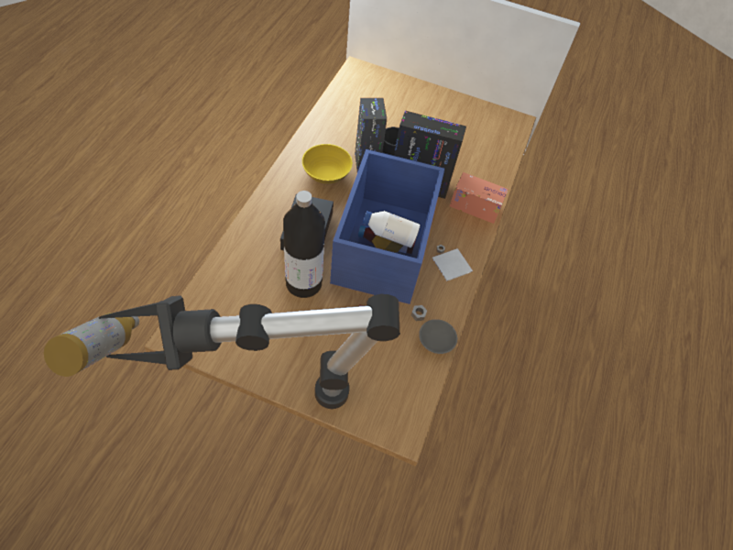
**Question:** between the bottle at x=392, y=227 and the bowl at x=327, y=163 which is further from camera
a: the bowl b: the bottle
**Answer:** a

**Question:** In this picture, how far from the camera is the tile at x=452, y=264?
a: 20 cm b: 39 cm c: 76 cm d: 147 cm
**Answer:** d

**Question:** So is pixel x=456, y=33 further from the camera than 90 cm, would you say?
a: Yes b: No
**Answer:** a

